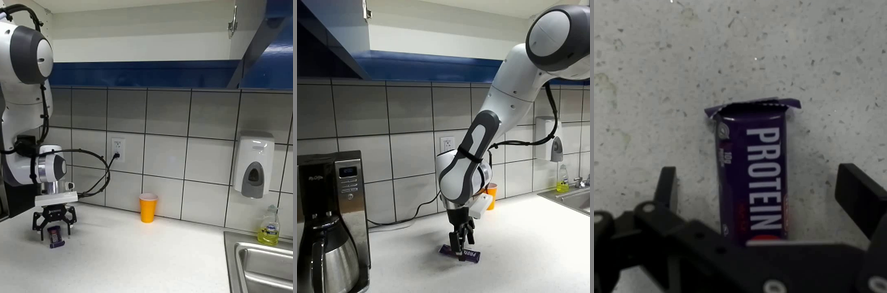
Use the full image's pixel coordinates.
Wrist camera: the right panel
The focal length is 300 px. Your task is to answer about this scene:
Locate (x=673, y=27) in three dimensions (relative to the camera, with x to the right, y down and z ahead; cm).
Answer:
(-3.7, -6.6, 16.0)

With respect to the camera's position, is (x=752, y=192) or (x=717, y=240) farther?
(x=752, y=192)

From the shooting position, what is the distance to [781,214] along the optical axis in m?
0.167

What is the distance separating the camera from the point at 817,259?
0.092 meters

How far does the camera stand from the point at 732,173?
0.161 meters

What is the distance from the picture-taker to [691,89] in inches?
6.58

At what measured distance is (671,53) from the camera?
0.162 m

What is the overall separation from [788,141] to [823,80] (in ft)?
0.128

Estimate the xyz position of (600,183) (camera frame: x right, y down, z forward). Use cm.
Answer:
(-8.5, 2.2, 17.0)

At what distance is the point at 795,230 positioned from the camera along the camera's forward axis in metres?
0.189

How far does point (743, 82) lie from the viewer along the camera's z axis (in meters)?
0.170

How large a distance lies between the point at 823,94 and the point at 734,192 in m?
0.075

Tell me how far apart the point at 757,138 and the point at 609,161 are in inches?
3.48

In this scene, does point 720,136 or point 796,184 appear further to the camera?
point 796,184

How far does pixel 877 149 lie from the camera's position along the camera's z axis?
0.608 feet

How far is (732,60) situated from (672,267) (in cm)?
11.5
